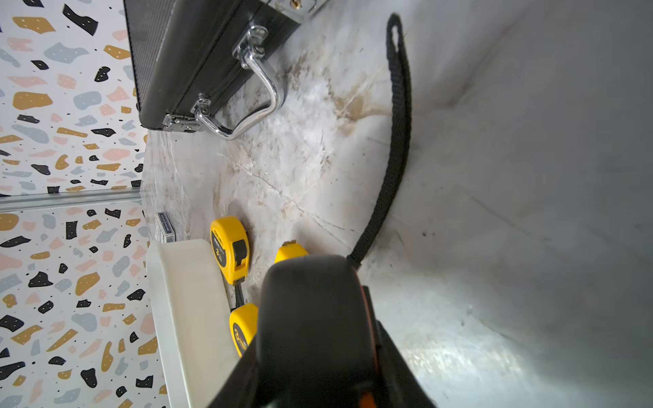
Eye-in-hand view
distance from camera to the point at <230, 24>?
13.5 cm
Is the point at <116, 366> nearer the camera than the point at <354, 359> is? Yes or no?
no
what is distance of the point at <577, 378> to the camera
7.9 cm
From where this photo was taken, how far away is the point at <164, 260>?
26.2 cm
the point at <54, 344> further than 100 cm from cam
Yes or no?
no
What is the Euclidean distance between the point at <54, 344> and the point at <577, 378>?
97.9 cm
